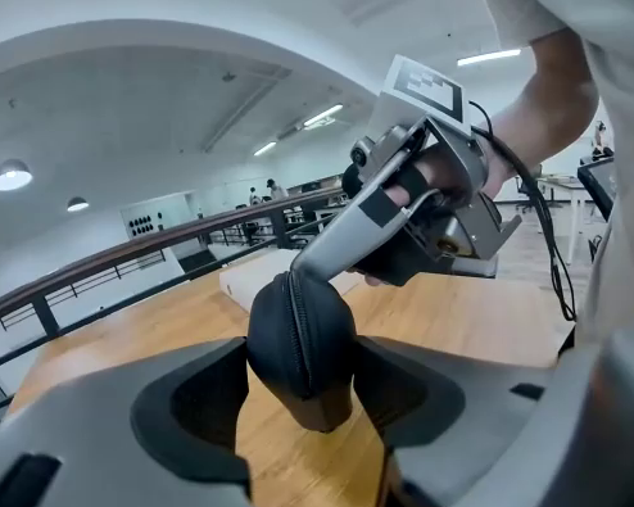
distance camera the case at (302, 345)
[centimeters] Leave out the unit. 9.1
distance camera point (247, 292)
[centimeters] Leave out the unit. 39.8
distance camera point (163, 90)
[centimeters] Leave out the unit. 178.1
distance camera point (416, 235)
[centimeters] Leave out the unit. 15.2
distance camera point (253, 168)
[centimeters] Leave out the unit. 504.0
